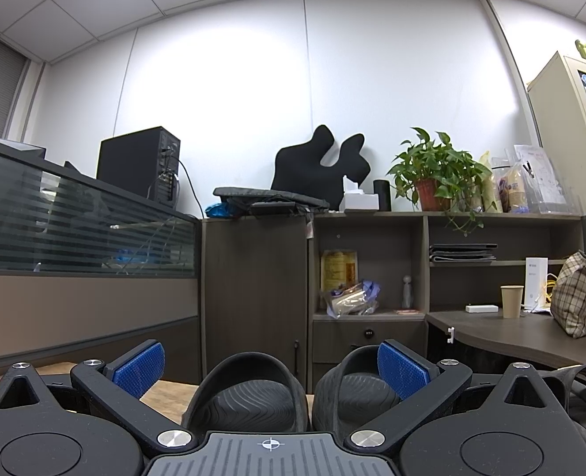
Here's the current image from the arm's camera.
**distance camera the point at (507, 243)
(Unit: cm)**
around 126.8 centimetres

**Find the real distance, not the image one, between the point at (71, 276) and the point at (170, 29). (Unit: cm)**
around 196.7 centimetres

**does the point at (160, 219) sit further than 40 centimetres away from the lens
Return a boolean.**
true

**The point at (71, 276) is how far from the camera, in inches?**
around 22.5 inches

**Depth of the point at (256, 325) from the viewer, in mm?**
around 1132 millimetres

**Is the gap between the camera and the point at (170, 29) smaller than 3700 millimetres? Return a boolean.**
true

